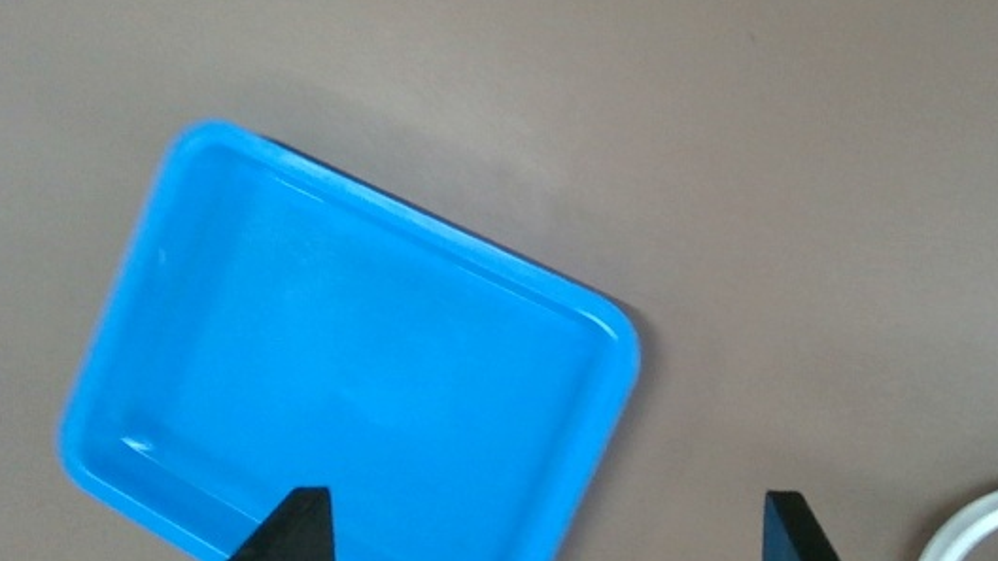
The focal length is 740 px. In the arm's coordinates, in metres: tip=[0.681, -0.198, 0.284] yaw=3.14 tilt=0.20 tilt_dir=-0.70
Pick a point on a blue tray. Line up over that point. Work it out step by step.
Blue tray: pixel (305, 331)
Going straight down, the gripper lands at: (649, 372)
Offset right in the picture ~ -0.227 m
Offset up in the picture ~ 0.026 m
Picture right, in the arm's axes = (cos(yaw), sin(yaw)) = (cos(3.14), sin(3.14)) = (-1.000, 0.002)
Picture up, in the arm's axes = (-sin(yaw), cos(yaw)) = (-0.002, -1.000)
Move = offset right * picture right + offset up * picture up = -0.227 * (-1.000, 0.002) + 0.026 * (-0.002, -1.000) = (0.227, -0.026) m
Goal = tip + move = (0.681, -0.198) + (0.227, -0.026) = (0.908, -0.224) m
Length of the move = sqrt(0.227**2 + (-0.026)**2) = 0.228 m
Lined up to begin with (within 0.02 m)? 0.228 >= 0.02, so no
